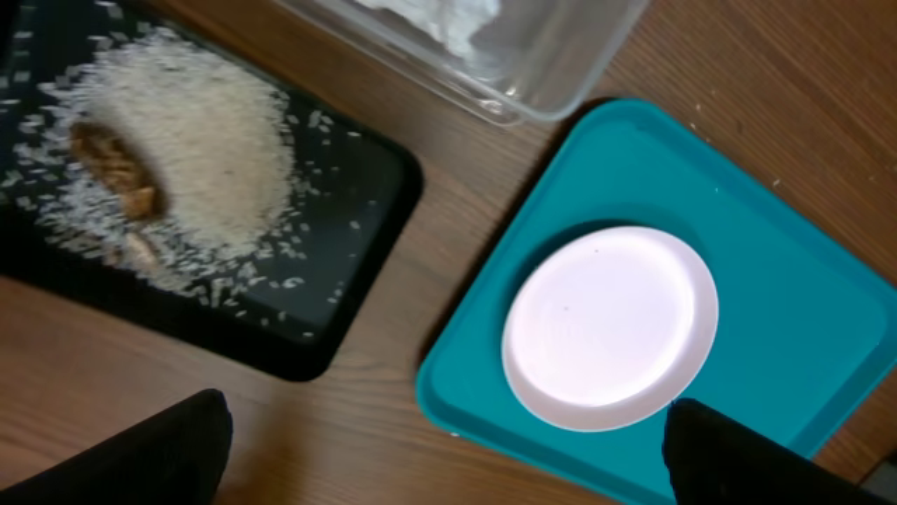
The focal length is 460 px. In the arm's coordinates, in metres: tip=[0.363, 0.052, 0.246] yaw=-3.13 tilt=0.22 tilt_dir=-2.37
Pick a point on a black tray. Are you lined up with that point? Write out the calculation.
Black tray: at (369, 195)
Where the gripper would land: (394, 197)
Gap right in the image ≈ -0.018 m
Gap up in the image ≈ 0.001 m
Image right, in the arm's axes = (cos(yaw), sin(yaw)) = (cos(-3.13), sin(-3.13)) = (-1.000, -0.012)
Image up, in the arm's axes = (-sin(yaw), cos(yaw)) = (0.012, -1.000)
Move = gap right × image right + gap up × image up = -0.018 × (-1.000, -0.012) + 0.001 × (0.012, -1.000) = (0.018, -0.001) m
Goal = tip + move = (0.363, 0.052) + (0.018, -0.001) = (0.381, 0.051) m
Distance to move = √(0.018² + (-0.001)²) = 0.018 m
Lined up (within 0.02 m)? 0.018 < 0.02, so yes
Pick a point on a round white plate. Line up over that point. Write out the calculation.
Round white plate: at (614, 309)
Where the gripper would land: (394, 197)
Gap right in the image ≈ 0.178 m
Gap up in the image ≈ -0.096 m
Image right, in the arm's axes = (cos(yaw), sin(yaw)) = (cos(-3.13), sin(-3.13)) = (-1.000, -0.012)
Image up, in the arm's axes = (-sin(yaw), cos(yaw)) = (0.012, -1.000)
Move = gap right × image right + gap up × image up = 0.178 × (-1.000, -0.012) + (-0.096) × (0.012, -1.000) = (-0.179, 0.094) m
Goal = tip + move = (0.363, 0.052) + (-0.179, 0.094) = (0.184, 0.146) m
Distance to move = √((-0.179)² + 0.094²) = 0.202 m
Already lined up (within 0.02 m)? 0.202 ≥ 0.02, so no
